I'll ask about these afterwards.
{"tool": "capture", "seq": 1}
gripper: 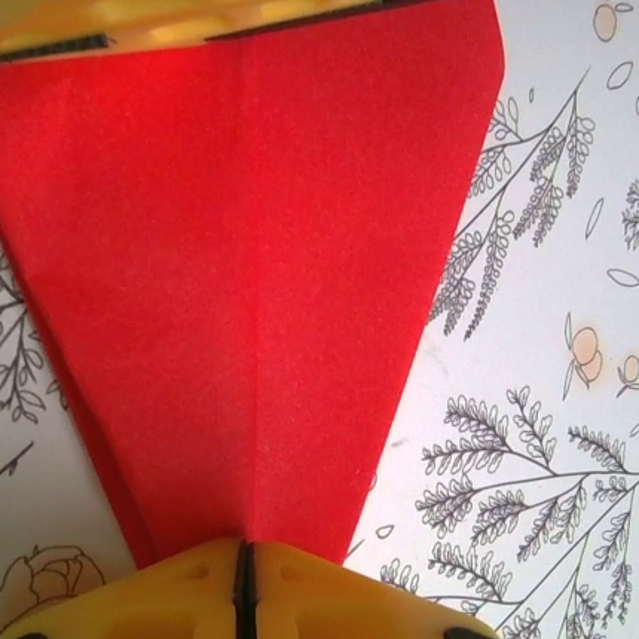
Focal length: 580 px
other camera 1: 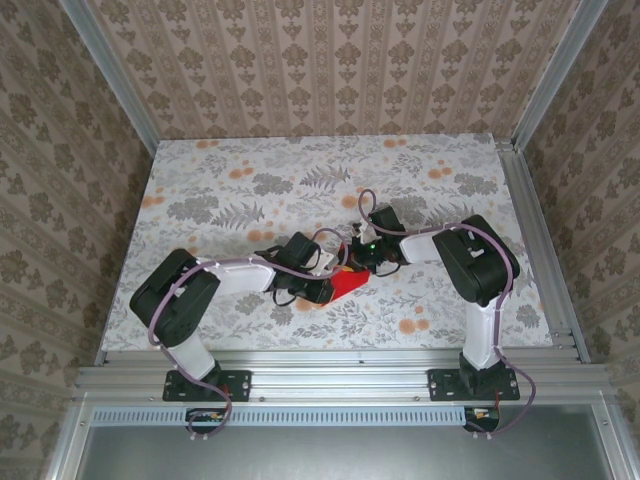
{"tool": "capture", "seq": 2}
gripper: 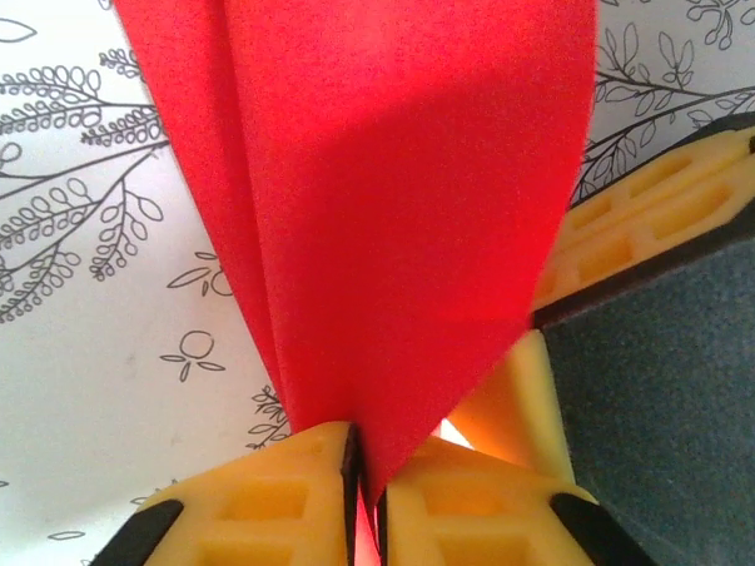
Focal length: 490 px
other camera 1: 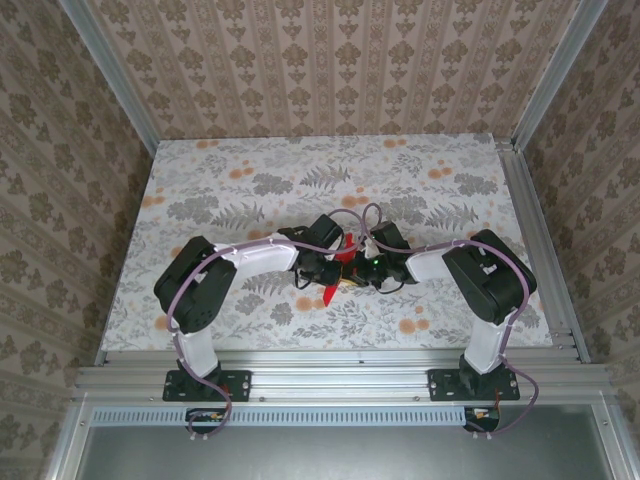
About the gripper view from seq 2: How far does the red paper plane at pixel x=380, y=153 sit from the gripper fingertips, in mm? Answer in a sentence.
Distance from the claw tips to the red paper plane at pixel x=380, y=153 is estimated at 55 mm.
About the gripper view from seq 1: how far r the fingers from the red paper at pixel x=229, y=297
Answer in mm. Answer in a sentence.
The Euclidean distance from the gripper fingertips to the red paper at pixel x=229, y=297 is 44 mm.
